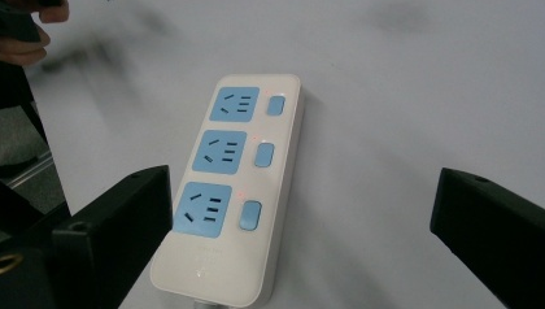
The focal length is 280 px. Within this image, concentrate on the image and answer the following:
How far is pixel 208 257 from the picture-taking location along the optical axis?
163mm

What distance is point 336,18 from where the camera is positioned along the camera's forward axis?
28.7 centimetres

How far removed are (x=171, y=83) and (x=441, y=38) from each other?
25.8 cm

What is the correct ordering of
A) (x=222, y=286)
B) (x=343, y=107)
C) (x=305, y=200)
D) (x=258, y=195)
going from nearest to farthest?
(x=222, y=286), (x=258, y=195), (x=305, y=200), (x=343, y=107)

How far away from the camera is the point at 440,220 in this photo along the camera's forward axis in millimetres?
89

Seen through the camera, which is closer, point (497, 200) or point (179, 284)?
point (497, 200)

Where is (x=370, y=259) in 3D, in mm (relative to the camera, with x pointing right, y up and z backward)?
(60, -64, -172)

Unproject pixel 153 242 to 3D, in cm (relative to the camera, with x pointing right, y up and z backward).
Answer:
(-3.4, -2.5, -8.0)

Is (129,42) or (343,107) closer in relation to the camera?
(343,107)

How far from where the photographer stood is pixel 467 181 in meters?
0.080

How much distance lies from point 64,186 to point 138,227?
23.5 cm

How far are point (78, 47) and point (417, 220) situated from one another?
0.438 metres

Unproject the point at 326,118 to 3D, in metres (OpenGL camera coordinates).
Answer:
(0.044, 0.029, -0.229)

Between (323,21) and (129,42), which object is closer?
(323,21)

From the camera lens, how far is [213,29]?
1.064ft

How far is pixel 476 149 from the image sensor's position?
19.1 centimetres

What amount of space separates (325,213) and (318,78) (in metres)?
0.124

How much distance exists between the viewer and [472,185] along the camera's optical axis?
7.8 cm

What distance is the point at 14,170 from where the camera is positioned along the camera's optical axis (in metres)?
1.181

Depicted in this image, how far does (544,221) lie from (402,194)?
0.128 m

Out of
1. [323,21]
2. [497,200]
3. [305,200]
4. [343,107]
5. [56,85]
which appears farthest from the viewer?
[56,85]

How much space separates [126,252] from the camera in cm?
6.7

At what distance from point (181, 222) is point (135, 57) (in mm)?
241
